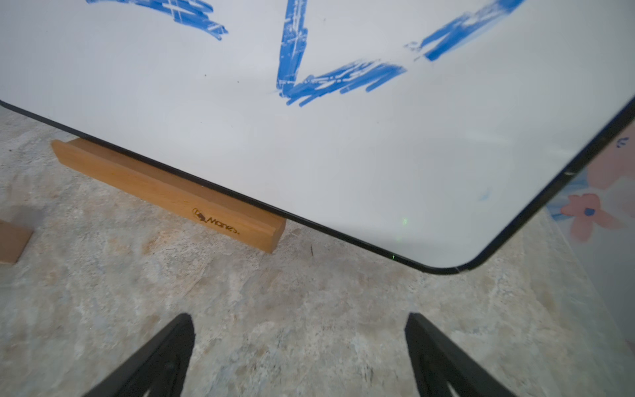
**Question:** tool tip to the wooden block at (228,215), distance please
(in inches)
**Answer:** The wooden block at (228,215) sits 3.3 in from the gripper's fingertips.

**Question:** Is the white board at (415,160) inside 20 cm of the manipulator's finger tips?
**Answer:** Yes.

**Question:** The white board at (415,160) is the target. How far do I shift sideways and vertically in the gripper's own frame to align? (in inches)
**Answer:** The in-plane displacement from the gripper axis to the white board at (415,160) amounts to 2.2 in to the right and 2.1 in up.

